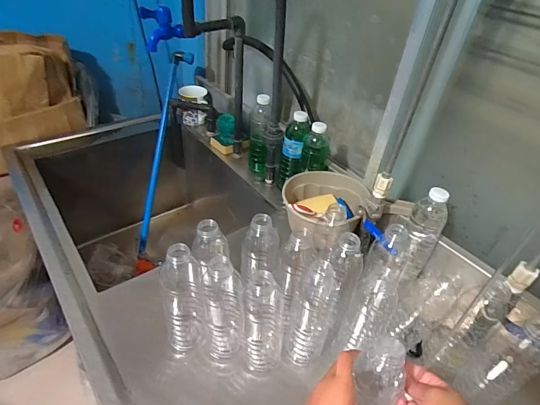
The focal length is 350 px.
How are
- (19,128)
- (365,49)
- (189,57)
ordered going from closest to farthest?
(365,49) → (19,128) → (189,57)

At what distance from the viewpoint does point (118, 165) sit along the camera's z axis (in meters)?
1.107

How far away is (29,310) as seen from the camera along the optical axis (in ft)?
3.830

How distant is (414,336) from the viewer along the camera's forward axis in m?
0.591

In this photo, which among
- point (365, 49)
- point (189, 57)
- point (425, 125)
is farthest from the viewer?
point (189, 57)

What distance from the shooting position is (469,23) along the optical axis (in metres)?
0.618

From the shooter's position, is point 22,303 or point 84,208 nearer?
point 84,208

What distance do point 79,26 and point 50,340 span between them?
3.609 ft

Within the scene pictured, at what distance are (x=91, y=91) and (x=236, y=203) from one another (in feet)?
1.962

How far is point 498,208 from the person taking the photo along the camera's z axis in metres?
0.669

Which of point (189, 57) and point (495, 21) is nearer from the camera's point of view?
point (495, 21)

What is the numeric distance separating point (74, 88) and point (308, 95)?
0.707 m

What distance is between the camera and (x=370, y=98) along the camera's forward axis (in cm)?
86.1

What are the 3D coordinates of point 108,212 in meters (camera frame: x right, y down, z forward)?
(-0.503, 0.032, 1.098)

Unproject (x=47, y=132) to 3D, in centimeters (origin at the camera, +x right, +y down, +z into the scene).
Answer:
(-64.2, -20.3, 101.8)

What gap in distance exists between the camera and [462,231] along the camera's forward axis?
28.48 inches

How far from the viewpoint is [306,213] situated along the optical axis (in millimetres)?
713

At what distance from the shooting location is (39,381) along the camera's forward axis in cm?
135.4

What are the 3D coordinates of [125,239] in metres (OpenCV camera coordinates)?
(-0.508, 0.131, 1.236)

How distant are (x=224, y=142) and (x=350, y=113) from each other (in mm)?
362

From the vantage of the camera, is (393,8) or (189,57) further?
(189,57)

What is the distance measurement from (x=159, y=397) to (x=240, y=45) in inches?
28.71

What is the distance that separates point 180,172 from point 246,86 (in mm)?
422
